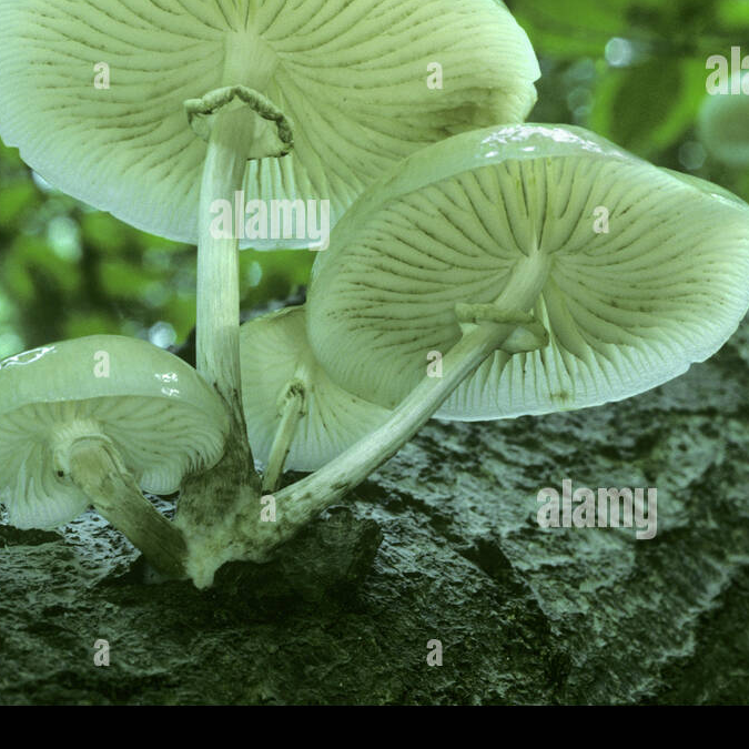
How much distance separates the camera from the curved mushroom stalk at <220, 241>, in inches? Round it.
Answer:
8
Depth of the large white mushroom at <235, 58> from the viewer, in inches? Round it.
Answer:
9
